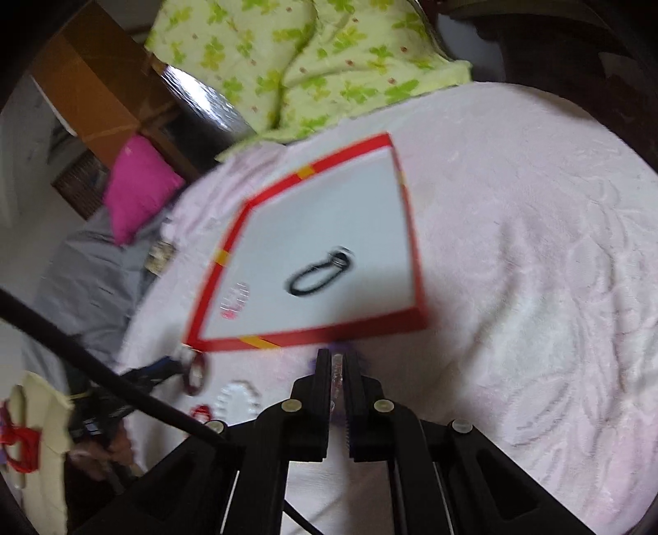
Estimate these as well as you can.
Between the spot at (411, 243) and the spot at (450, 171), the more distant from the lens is the spot at (450, 171).
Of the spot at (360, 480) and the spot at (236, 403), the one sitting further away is the spot at (236, 403).
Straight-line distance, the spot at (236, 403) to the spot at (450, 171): 327 millimeters.
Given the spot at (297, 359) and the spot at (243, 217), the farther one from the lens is the spot at (243, 217).
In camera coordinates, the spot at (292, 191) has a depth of 373 millimeters.
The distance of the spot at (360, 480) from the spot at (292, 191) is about 378 millimeters.
